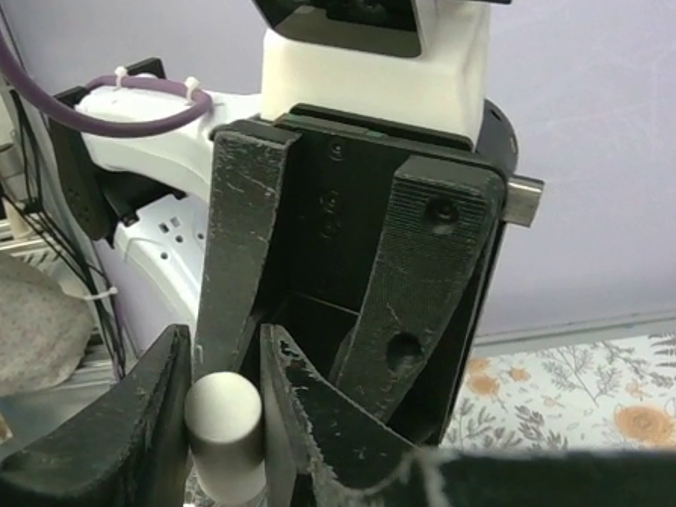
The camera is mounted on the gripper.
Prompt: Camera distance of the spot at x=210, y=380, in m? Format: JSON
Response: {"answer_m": 0.13}

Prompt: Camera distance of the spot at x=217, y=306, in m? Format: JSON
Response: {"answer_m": 0.17}

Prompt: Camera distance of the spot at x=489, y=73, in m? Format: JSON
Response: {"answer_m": 0.68}

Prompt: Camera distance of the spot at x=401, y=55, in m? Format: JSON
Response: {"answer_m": 0.16}

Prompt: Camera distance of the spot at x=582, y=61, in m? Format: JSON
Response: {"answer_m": 0.68}

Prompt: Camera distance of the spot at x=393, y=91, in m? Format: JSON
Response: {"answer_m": 0.17}

